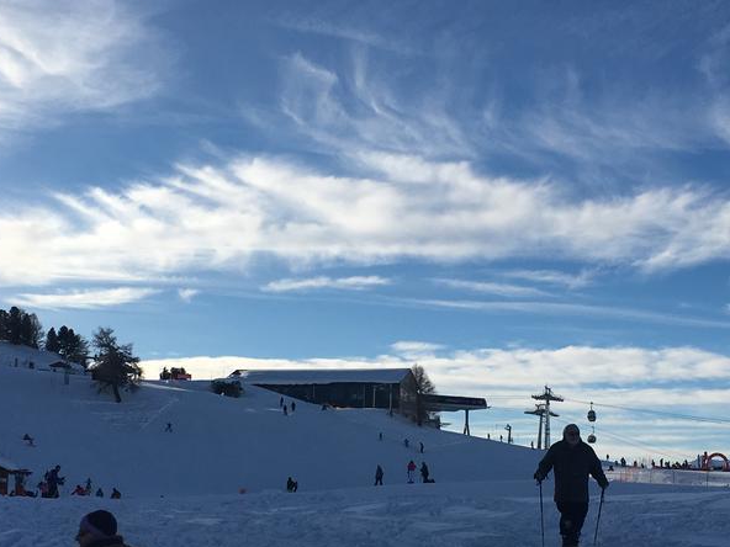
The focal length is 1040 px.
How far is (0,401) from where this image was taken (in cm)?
7421

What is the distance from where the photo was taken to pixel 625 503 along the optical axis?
819 inches

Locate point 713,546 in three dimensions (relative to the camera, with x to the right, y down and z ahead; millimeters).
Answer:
(4839, 3790, 13980)

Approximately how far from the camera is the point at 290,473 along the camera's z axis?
58.5 meters

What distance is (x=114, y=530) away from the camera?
6.60 meters

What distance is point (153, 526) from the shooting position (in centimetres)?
1886

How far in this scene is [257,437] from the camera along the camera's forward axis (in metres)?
69.1

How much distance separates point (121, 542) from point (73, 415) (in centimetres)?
6970

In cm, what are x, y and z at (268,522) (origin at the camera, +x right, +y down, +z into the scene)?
(-177, 457, 1872)

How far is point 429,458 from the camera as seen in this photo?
6454 centimetres

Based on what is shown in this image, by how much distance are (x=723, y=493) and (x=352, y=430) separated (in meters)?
52.1

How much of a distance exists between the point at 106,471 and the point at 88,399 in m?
23.2

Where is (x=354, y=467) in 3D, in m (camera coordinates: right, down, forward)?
(-0.62, 11.60, 61.19)

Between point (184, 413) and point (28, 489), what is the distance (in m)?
27.7

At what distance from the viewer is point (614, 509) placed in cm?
1923

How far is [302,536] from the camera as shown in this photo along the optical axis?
54.5 ft
